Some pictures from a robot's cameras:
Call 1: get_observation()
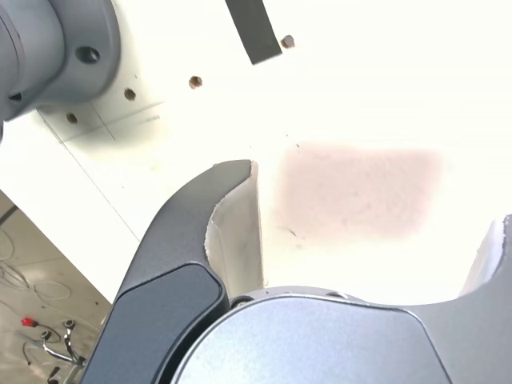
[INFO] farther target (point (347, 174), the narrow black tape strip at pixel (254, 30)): point (347, 174)
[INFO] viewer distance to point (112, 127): 239 mm
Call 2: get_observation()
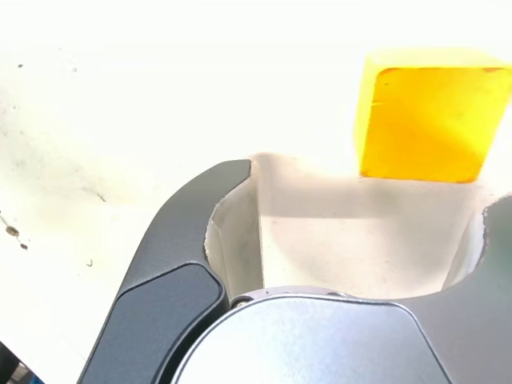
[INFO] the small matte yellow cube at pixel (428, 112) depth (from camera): 102 mm
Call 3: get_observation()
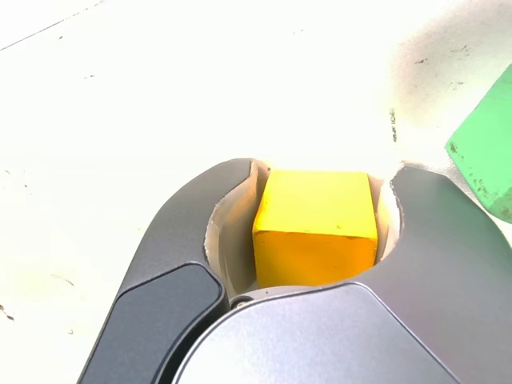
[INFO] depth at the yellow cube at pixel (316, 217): 105 mm
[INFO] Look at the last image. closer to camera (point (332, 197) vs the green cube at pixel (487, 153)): the green cube at pixel (487, 153)
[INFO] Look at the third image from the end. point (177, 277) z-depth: 72 mm
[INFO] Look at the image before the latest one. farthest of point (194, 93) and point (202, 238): point (194, 93)
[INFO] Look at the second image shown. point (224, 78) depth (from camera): 149 mm
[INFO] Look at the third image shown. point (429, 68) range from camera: 103 mm
